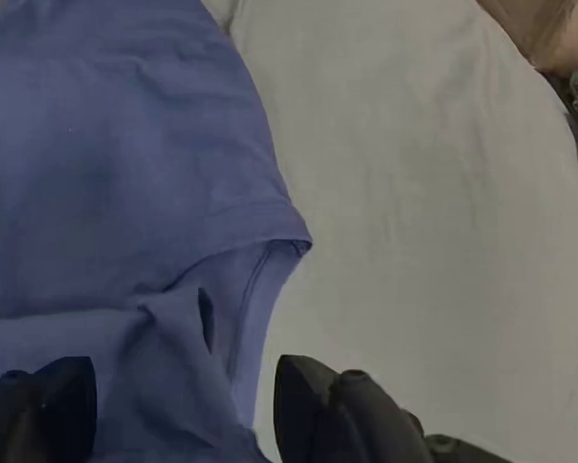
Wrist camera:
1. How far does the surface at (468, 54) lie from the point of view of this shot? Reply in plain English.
The surface at (468, 54) sits 30.5 cm from the camera.
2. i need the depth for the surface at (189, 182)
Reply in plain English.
The surface at (189, 182) appears at a camera distance of 17.2 cm.
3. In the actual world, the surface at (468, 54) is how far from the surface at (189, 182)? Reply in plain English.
The surface at (468, 54) and the surface at (189, 182) are 31.3 cm apart.
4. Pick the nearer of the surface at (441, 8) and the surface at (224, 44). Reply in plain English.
Weighing the surface at (441, 8) against the surface at (224, 44) for camera distance, the nearer is the surface at (224, 44).
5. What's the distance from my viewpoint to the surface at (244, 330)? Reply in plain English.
In camera coordinates, the surface at (244, 330) has a depth of 15.0 cm.
